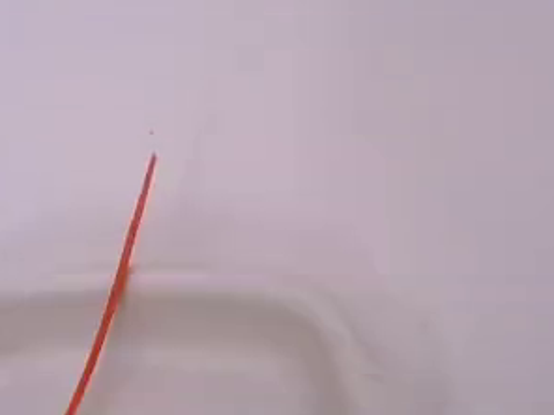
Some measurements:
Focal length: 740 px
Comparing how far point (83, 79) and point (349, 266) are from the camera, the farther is point (83, 79).
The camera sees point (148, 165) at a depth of 36.4 cm.
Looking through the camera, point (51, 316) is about 30.7 cm away.
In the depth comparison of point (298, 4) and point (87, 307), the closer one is point (87, 307).
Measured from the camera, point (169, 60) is 39.6 cm away.
